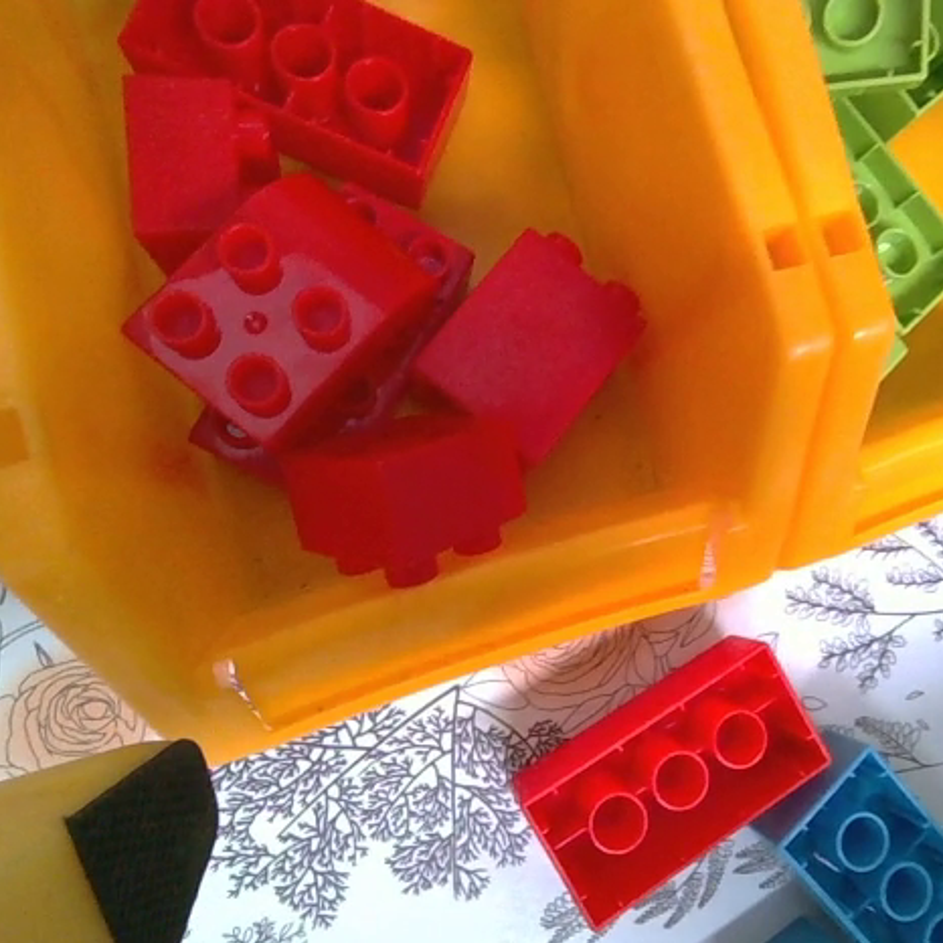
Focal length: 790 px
Would light from a torch held at the blue brick located at (856, 834) have to travel right or left across the picture to reach the red lego located at (695, 757)?
a: left
b: right
-> a
If a right-to-left scan line sweeps across the photo, does it pass the gripper before or after the blue brick located at (856, 834)?
a: before
b: after
-> b
